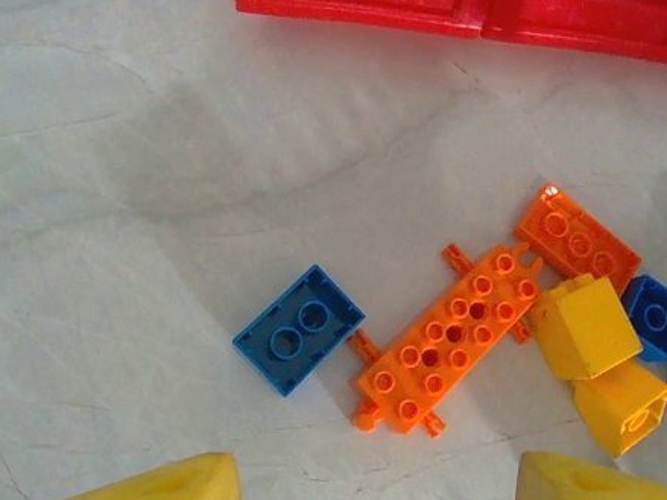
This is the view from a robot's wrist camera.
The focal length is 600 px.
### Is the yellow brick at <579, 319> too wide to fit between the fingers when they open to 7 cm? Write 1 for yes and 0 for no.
0

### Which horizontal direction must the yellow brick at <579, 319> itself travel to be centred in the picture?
left

